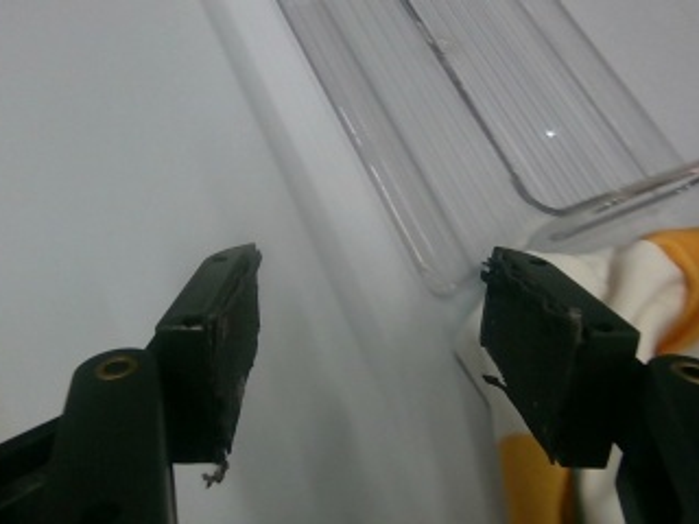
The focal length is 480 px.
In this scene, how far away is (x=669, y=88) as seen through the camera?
303 mm

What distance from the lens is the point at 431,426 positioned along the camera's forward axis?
18.6 cm

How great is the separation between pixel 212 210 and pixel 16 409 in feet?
0.33

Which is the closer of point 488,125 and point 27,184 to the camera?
point 27,184

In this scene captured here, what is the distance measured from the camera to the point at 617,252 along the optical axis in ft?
0.59

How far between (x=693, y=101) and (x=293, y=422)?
0.31 meters

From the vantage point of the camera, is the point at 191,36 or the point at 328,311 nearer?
the point at 328,311

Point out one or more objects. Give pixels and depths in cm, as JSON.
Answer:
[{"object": "tray", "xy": [518, 108], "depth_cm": 26.3}]

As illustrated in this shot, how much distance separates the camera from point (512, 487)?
0.15 meters

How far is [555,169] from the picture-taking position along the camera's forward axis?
0.826 feet

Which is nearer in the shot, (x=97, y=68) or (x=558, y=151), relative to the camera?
(x=97, y=68)

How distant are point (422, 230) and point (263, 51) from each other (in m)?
0.12

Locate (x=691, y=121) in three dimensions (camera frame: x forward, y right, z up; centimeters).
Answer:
(29.5, 20.6, 8.5)

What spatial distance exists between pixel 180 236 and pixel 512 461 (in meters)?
0.15

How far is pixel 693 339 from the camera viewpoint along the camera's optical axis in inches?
6.41

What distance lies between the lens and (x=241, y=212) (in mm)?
202

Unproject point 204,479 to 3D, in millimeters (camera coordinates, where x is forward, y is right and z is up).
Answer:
(158, -49, -74)

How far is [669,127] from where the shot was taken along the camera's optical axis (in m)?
0.29
